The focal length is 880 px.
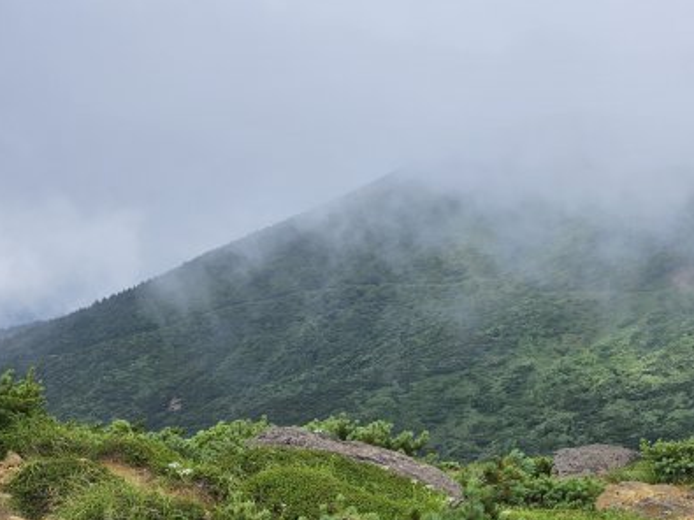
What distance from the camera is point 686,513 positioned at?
970cm

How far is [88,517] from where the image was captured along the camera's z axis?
6294mm

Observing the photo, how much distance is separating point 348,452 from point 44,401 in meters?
3.33

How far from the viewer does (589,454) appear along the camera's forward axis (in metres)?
19.1

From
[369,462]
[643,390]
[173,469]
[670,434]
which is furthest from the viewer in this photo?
[643,390]

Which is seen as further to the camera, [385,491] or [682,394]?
[682,394]

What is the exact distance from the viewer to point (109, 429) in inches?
408

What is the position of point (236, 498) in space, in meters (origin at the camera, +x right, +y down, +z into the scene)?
(-0.79, 1.71, 6.37)

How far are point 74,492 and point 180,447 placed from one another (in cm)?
290

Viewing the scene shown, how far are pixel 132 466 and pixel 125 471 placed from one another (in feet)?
0.50

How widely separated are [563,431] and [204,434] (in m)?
63.9

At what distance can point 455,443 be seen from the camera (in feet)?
234

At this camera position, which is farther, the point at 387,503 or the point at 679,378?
the point at 679,378

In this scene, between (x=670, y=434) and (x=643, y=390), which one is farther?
(x=643, y=390)

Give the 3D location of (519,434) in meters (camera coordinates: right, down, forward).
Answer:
(14.21, 14.43, 71.62)

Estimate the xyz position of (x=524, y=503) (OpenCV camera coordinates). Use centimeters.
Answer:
(188, 258, 920)

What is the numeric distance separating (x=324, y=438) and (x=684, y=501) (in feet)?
14.9

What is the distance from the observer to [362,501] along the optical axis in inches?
280

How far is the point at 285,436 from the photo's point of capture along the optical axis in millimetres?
10627

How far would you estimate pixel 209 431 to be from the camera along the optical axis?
11939 millimetres

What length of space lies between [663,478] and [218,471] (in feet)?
25.5

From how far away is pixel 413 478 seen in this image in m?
9.11

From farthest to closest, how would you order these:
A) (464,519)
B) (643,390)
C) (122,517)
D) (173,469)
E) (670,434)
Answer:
(643,390) → (670,434) → (173,469) → (122,517) → (464,519)
